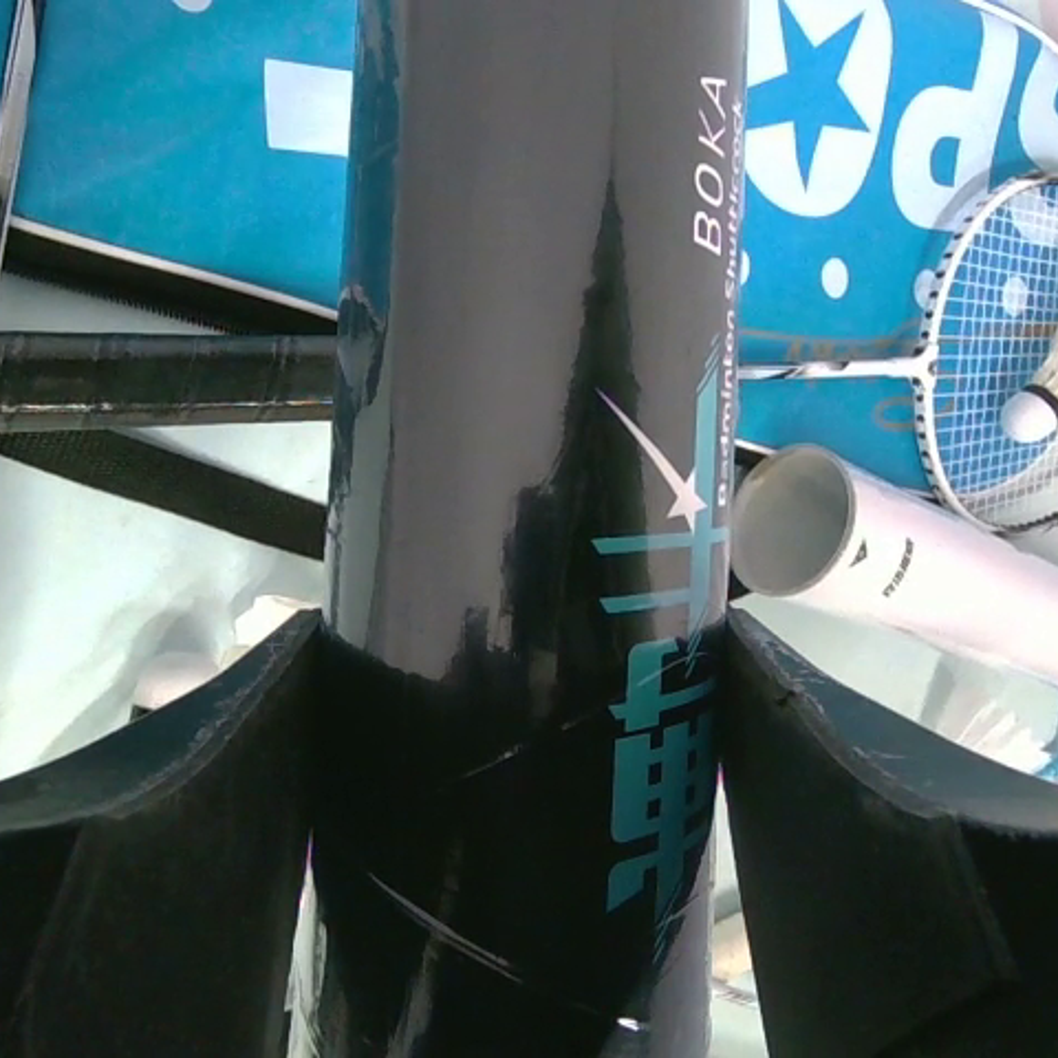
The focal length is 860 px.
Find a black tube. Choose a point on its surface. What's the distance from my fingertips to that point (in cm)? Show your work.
Where the fingertips would meet: pixel (528, 638), depth ≈ 14.9 cm
Black tube: pixel (538, 384), depth ≈ 11.2 cm
Forward = object depth − fingertip depth = 11.2 − 14.9 = -3.7 cm
Right of the fingertips ≈ 0.2 cm
Down from the fingertips ≈ -3.7 cm
Distance = √(forward² + right² + down²) = √((-3.7)² + 0.2² + (-3.7)²) = 5.2 cm
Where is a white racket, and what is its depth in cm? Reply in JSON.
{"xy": [1052, 236], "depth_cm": 45.9}
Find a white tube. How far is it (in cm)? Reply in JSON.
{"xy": [827, 538], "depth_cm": 34.3}
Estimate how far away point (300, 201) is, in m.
0.263
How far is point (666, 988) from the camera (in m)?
0.122
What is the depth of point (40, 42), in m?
0.223
